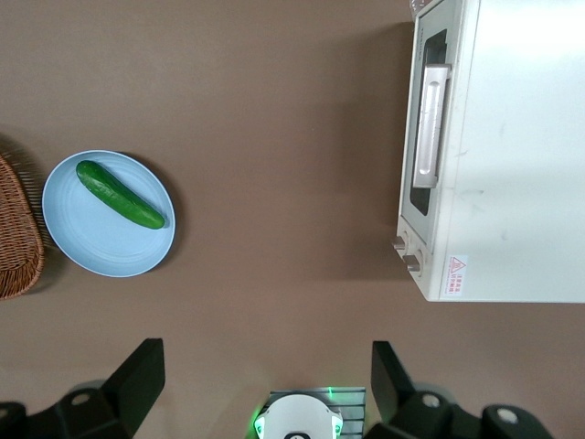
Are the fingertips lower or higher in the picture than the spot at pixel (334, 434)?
Higher
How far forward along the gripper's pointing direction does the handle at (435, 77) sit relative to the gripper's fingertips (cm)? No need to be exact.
24 cm
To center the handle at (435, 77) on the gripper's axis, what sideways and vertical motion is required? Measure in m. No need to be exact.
Right 0.16 m, up 0.18 m
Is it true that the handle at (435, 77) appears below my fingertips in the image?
No
